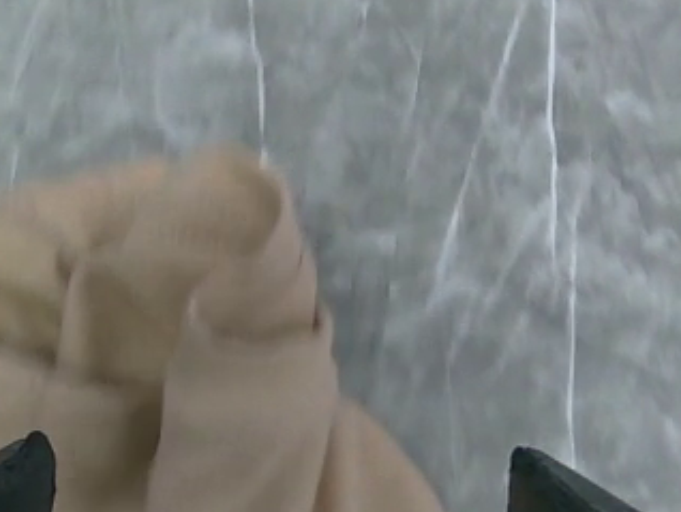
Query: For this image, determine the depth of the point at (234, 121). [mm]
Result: Approximately 238 mm.
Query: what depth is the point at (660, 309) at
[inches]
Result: Approximately 11.6 in.
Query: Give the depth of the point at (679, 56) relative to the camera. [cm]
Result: Approximately 29.7 cm.
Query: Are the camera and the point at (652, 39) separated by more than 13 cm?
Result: Yes.
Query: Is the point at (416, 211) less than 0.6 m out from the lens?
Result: Yes.
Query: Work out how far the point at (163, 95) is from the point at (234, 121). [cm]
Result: Approximately 2.0 cm.
